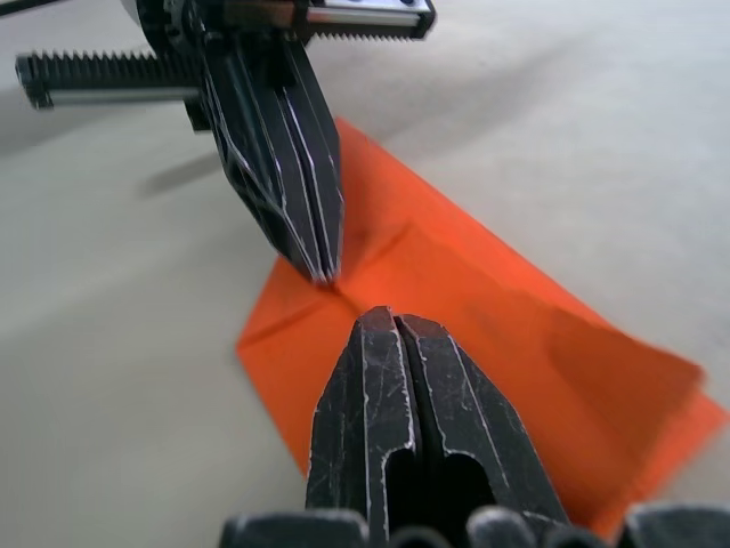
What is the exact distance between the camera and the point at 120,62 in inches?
5.12

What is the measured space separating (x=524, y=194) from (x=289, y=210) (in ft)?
0.238

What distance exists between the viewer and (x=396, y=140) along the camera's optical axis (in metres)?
0.158

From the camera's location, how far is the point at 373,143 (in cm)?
15.8

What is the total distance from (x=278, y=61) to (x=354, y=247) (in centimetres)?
5.5

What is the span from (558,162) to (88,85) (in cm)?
14.3

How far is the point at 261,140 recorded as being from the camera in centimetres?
11.2

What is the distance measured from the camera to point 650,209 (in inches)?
4.95

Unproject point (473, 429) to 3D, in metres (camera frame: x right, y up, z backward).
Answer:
(0.015, -0.022, -0.061)

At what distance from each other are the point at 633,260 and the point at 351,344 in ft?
0.273

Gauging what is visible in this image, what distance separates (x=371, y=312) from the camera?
9.0 cm

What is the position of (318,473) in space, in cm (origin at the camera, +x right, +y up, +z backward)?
(-0.6, -2.7, -5.9)

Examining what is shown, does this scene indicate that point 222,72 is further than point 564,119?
No

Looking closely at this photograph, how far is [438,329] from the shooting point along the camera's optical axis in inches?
3.19

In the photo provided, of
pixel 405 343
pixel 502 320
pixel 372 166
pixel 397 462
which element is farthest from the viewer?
pixel 372 166

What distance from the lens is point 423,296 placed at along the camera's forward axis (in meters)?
0.113

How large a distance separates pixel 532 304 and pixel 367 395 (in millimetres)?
60

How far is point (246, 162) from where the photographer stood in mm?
111

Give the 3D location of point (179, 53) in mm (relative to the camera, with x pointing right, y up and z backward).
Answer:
(-56, 65, -132)

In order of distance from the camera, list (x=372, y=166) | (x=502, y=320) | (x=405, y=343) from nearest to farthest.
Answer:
(x=405, y=343) < (x=502, y=320) < (x=372, y=166)

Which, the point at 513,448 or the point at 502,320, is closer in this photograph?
the point at 513,448

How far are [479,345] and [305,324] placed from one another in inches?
1.71
